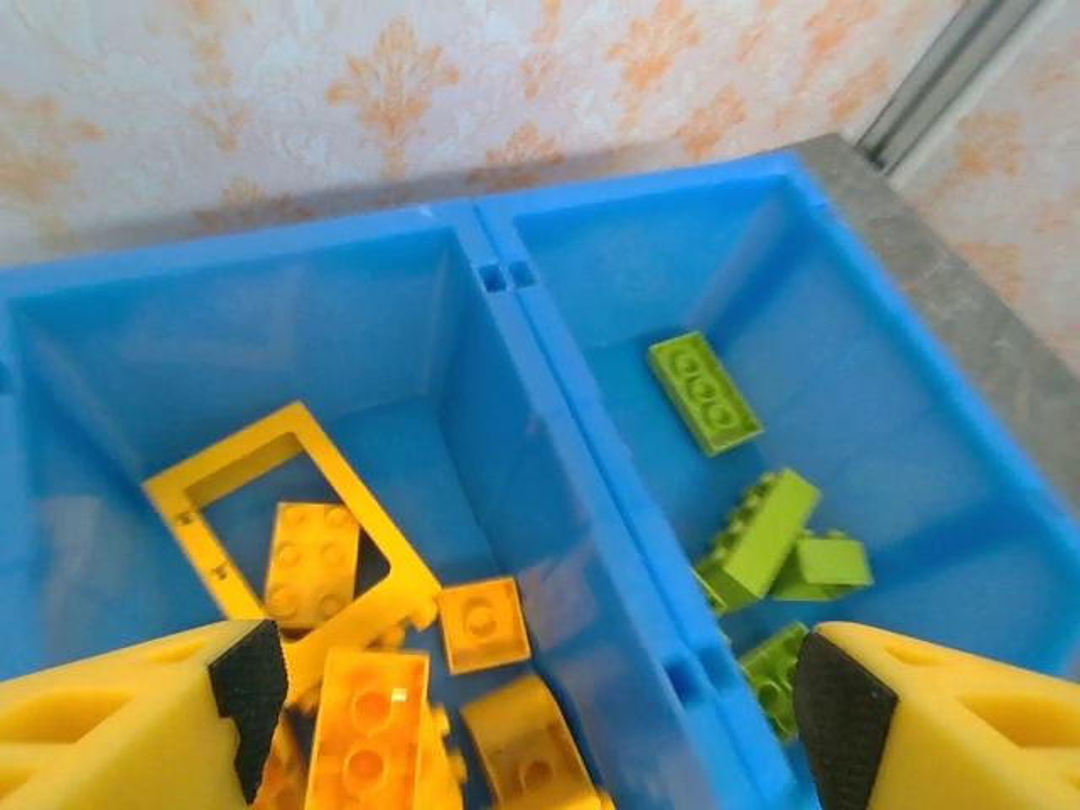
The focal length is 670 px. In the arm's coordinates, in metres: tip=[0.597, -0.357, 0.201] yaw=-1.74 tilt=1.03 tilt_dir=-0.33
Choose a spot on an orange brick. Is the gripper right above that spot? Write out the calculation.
Orange brick: pixel (485, 637)
Where the gripper would land: (430, 744)
Offset right in the picture ~ 0.021 m
Offset up in the picture ~ 0.041 m
Picture right, in the arm's axes = (cos(yaw), sin(yaw)) = (cos(-1.74), sin(-1.74)) = (-0.168, -0.986)
Picture up, in the arm's axes = (-sin(yaw), cos(yaw)) = (0.986, -0.168)
Move = offset right * picture right + offset up * picture up = 0.021 * (-0.168, -0.986) + 0.041 * (0.986, -0.168) = (0.037, -0.028) m
New position = tip + move = (0.597, -0.357) + (0.037, -0.028) = (0.634, -0.385) m
Distance to move = sqrt(0.037**2 + (-0.028)**2) = 0.046 m
Lined up (within 0.02 m)? 0.046 >= 0.02, so no
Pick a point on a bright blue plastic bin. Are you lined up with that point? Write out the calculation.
Bright blue plastic bin: pixel (733, 252)
Where the gripper would land: (430, 744)
Offset right in the picture ~ 0.123 m
Offset up in the picture ~ 0.211 m
Picture right, in the arm's axes = (cos(yaw), sin(yaw)) = (cos(-1.74), sin(-1.74)) = (-0.168, -0.986)
Picture up, in the arm's axes = (-sin(yaw), cos(yaw)) = (0.986, -0.168)
Move = offset right * picture right + offset up * picture up = 0.123 * (-0.168, -0.986) + 0.211 * (0.986, -0.168) = (0.187, -0.157) m
New position = tip + move = (0.597, -0.357) + (0.187, -0.157) = (0.784, -0.514) m
Distance to move = sqrt(0.187**2 + (-0.157)**2) = 0.244 m
Lined up (within 0.02 m)? 0.244 >= 0.02, so no
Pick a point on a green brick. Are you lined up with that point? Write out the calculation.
Green brick: pixel (684, 361)
Where the gripper would land: (430, 744)
Offset right in the picture ~ 0.119 m
Offset up in the picture ~ 0.186 m
Picture right, in the arm's axes = (cos(yaw), sin(yaw)) = (cos(-1.74), sin(-1.74)) = (-0.168, -0.986)
Picture up, in the arm's axes = (-sin(yaw), cos(yaw)) = (0.986, -0.168)
Move = offset right * picture right + offset up * picture up = 0.119 * (-0.168, -0.986) + 0.186 * (0.986, -0.168) = (0.163, -0.149) m
New position = tip + move = (0.597, -0.357) + (0.163, -0.149) = (0.760, -0.506) m
Distance to move = sqrt(0.163**2 + (-0.149)**2) = 0.221 m
Lined up (within 0.02 m)? 0.221 >= 0.02, so no
